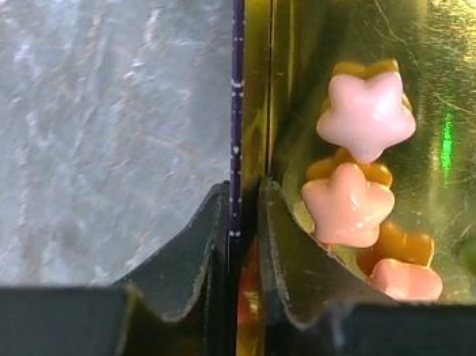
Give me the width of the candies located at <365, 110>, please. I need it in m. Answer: Something like 0.027 meters.
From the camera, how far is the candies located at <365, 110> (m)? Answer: About 0.147 meters.
